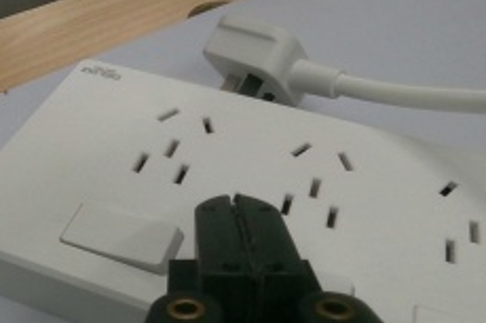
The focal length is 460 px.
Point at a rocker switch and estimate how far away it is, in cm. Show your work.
Pixel: (121, 237)
Edges: (73, 219), (175, 253)
Apparent size = sqrt((175 - 73)^2 + (253 - 219)^2) = 108 px
Real size ≈ 2.9 cm
Distance = focal length * real size / apparent size = 460 * 2.9 / 108 = 12.4 cm
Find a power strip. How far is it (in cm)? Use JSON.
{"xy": [372, 212], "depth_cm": 12.7}
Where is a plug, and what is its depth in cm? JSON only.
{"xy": [252, 55], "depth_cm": 16.2}
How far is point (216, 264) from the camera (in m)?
0.081
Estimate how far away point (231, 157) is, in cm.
13.8
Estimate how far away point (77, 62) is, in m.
0.251
